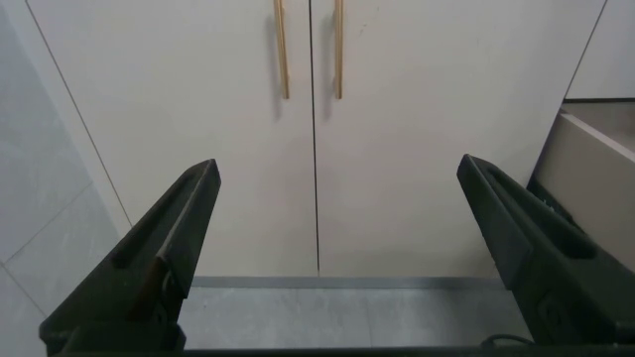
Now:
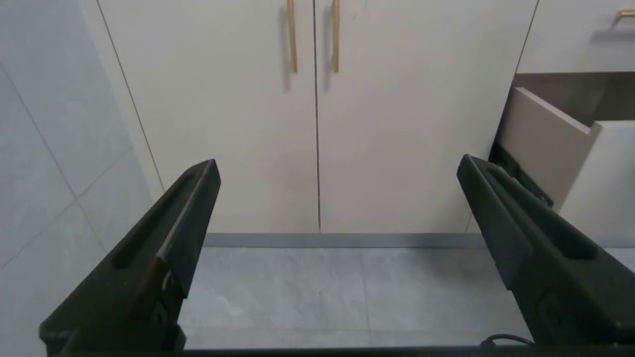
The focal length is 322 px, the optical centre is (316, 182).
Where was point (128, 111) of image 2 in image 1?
[83, 143]
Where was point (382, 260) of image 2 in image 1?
[391, 305]
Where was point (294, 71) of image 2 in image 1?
[285, 98]
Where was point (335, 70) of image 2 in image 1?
[338, 96]
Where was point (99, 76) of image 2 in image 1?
[40, 104]
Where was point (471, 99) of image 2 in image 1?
[506, 130]
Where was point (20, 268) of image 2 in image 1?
out of view
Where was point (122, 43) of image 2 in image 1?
[67, 62]
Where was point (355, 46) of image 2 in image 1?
[363, 65]
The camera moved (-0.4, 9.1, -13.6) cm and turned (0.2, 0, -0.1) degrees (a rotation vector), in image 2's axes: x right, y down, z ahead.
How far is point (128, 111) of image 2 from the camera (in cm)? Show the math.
In image 1: (83, 143)
Lens distortion: small
Corrected for the turn = (83, 143) rotated by (-0.2, 0, 0.1) degrees = (83, 144)
Shift in x = 83 − 128 = -45 px
Pixels from centre = 83 − 316 = -233 px
Depth = (focal length × move right − pixels from centre × move ahead) / shift = (322 × (-0.4) − (-233) × (-13.6)) / (-45) = (-128.8 − 3168.8) / (-45) = -3297.6 / (-45) = 73.3 cm
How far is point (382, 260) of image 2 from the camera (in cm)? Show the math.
In image 1: (391, 305)
Lens distortion: small
Corrected for the turn = (391, 305) rotated by (-0.2, 0, 0.1) degrees = (391, 306)
Shift in y = 306 − 260 = 46 px
Pixels from centre = 306 − 182 = 124 px
Depth = (focal length × move down − pixels from centre × move ahead) / shift = (322 × 9.1 − 124 × (-13.6)) / 46 = (2930.2 − (-1686.4)) / 46 = 4616.6 / 46 = 100.4 cm
